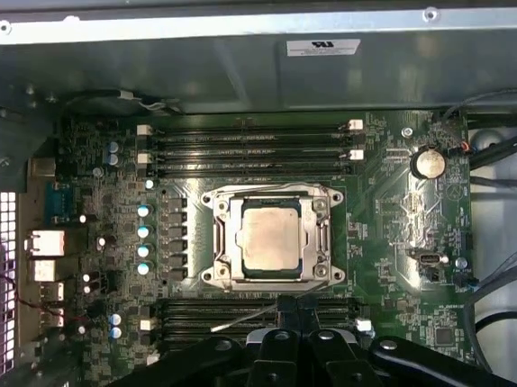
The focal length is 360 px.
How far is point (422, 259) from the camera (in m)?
0.24
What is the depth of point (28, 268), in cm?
23.5
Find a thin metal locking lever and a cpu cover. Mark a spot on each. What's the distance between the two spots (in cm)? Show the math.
Thin metal locking lever: at (221, 327), depth: about 25.3 cm
Cpu cover: at (322, 226), depth: about 25.1 cm
Gap in the image plane: about 10.2 cm
Depth gap = 25.3 - 25.1 = 0.2 cm
Total distance = sqrt(gap in the image plane^2 + depth gap^2) = sqrt(10.2^2 + 0.2^2) = 10.2 cm
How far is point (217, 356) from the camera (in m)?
0.10
